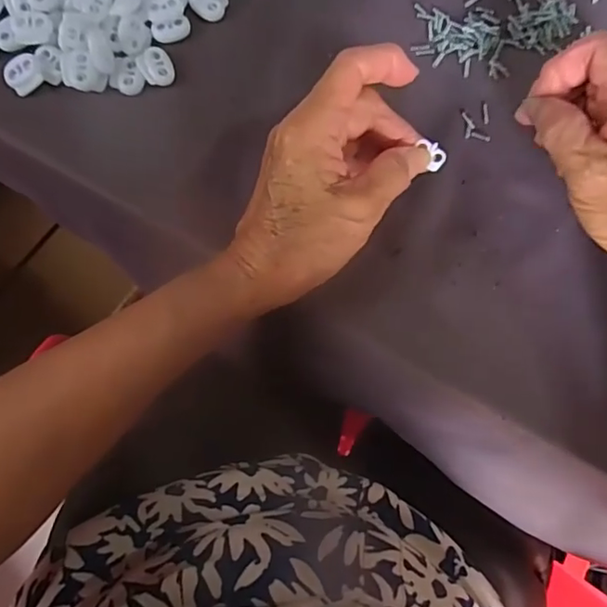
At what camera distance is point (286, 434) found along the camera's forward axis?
41.2 cm

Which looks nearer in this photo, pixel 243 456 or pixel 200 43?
pixel 200 43

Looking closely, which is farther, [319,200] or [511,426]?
[511,426]

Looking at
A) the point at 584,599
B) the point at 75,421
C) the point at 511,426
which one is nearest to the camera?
the point at 75,421

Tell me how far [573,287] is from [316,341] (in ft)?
0.52

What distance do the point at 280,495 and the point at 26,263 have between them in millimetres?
649

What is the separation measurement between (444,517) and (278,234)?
245 mm

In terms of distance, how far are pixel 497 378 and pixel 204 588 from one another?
0.20 metres

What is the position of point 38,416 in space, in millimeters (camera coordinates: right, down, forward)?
(-121, 52, 256)

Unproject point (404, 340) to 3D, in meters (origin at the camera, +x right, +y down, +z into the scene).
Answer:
(0.059, 0.021, 0.314)

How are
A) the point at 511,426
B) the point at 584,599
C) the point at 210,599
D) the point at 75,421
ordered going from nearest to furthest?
the point at 75,421 → the point at 210,599 → the point at 511,426 → the point at 584,599

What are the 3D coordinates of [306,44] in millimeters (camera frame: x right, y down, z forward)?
(3, -157, 339)

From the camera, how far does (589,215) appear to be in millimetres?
280

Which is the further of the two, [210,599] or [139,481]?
[139,481]

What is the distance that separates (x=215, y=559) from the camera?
292 millimetres

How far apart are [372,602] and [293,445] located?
15.0cm

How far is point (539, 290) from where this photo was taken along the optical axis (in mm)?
328

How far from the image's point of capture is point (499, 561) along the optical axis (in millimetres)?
374

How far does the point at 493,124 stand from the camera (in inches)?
13.31

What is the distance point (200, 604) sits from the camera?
283 millimetres

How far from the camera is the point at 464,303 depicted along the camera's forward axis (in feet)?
1.06

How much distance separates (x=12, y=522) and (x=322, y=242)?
7.90 inches

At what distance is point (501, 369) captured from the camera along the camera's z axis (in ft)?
1.05
